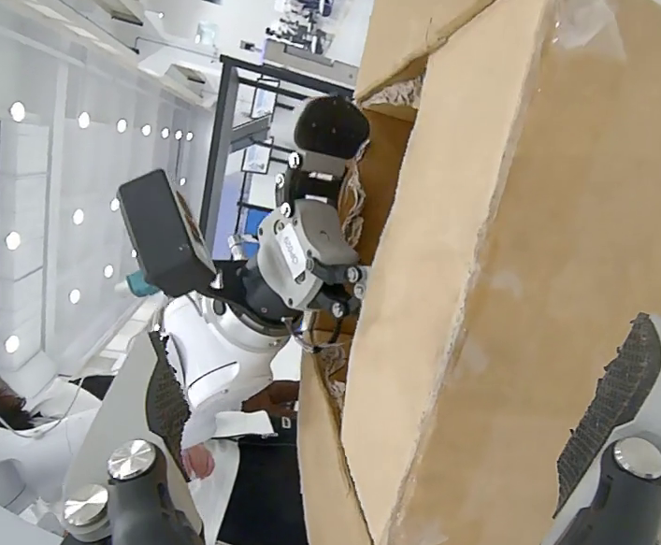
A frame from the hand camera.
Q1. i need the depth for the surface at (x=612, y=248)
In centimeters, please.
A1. Approximately 16 centimeters

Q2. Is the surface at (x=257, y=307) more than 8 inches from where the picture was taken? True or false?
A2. True

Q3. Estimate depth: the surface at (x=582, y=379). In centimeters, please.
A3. Approximately 17 centimeters

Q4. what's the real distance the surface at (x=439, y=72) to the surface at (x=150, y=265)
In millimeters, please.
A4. Approximately 177 millimeters

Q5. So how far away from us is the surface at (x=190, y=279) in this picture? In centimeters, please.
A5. Approximately 26 centimeters

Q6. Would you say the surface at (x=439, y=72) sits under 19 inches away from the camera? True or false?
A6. True

